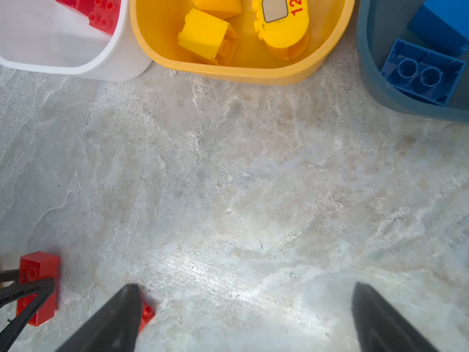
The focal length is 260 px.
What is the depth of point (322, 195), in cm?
22.1
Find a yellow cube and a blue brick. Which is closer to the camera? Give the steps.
Yellow cube: pixel (208, 35), depth ≈ 21.4 cm
Blue brick: pixel (461, 10), depth ≈ 16.9 cm
Comparison: 16.9 < 21.4
Closer to the camera: blue brick
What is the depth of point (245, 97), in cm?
24.1
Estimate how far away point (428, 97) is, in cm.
18.8
